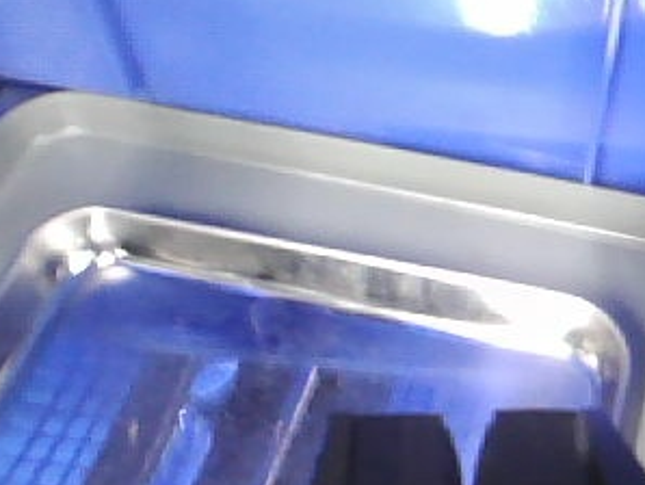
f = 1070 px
[request] How far into the scene is the spot at (451,308), counting from the camera?
[reply] 401 millimetres
[request] Which is farther out, the spot at (479,237) or the spot at (583,70)?
[reply] the spot at (479,237)
[request] Tell me: the spot at (459,14) or the spot at (87,330), which is nearer the camera?
[reply] the spot at (459,14)
